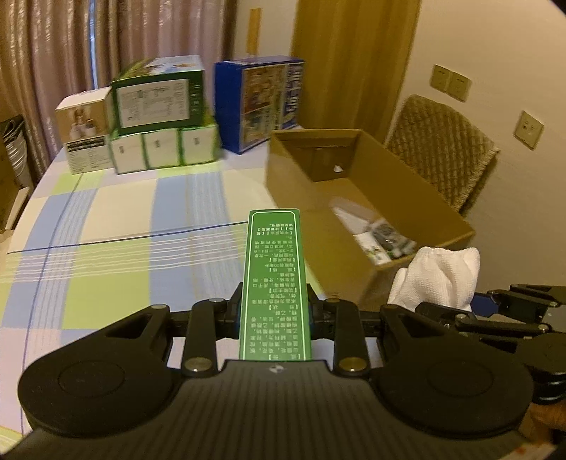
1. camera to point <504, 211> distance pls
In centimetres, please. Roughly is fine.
Maybe 60 cm.
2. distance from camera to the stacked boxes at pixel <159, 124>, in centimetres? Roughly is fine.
It's roughly 50 cm from the lens.
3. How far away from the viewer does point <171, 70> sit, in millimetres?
Its depth is about 445 mm.
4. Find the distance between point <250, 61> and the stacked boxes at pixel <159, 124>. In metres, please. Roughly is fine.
Approximately 0.25 m.
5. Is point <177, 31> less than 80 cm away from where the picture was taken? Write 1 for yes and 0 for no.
0
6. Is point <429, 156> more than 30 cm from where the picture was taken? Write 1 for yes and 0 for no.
1
